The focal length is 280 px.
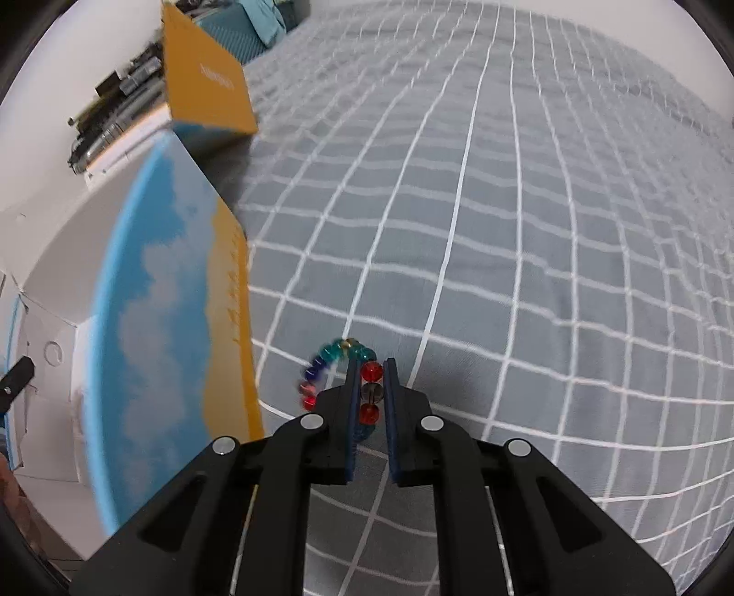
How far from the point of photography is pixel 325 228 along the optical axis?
0.211 meters

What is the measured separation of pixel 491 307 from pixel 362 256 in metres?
0.092

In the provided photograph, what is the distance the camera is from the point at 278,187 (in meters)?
0.244

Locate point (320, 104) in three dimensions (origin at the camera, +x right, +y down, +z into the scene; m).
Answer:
(-0.077, -0.275, 0.325)

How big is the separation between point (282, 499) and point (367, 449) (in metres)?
0.104

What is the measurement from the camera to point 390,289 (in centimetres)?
17.6

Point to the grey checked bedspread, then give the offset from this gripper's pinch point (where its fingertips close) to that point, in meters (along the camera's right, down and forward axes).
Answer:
(505, 229), offset (0.093, -0.086, 0.056)

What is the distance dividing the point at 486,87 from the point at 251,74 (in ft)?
1.813

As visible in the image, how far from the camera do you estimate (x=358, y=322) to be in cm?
17.1

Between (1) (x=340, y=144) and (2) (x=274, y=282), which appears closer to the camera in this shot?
(2) (x=274, y=282)

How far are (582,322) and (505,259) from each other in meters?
0.070

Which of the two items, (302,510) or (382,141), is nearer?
(302,510)

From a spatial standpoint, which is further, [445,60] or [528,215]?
[445,60]

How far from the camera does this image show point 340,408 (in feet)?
0.275

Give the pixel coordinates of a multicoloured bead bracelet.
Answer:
(337, 362)

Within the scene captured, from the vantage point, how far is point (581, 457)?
0.116 m

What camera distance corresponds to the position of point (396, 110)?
284 millimetres

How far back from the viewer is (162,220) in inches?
4.30

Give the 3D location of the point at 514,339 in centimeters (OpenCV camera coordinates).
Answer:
(8.4, 2.4, 15.4)
